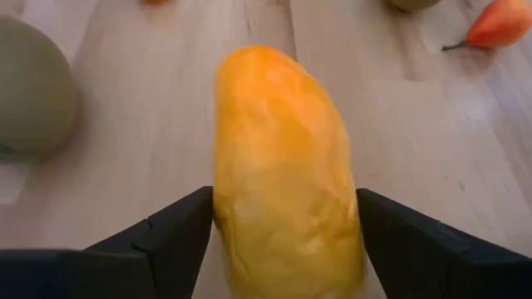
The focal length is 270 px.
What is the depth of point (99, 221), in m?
0.123
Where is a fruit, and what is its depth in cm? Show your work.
Location: (283, 166)
Opposite edges: (214, 186), (350, 165)
Apparent span = sqrt((350 - 214)**2 + (186 - 165)**2) = 138 px
True span ~ 5.0 cm
Depth = focal length * true span / apparent span = 270 * 5.0 / 138 = 9.8 cm
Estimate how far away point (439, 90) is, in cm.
17.0
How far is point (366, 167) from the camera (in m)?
0.143
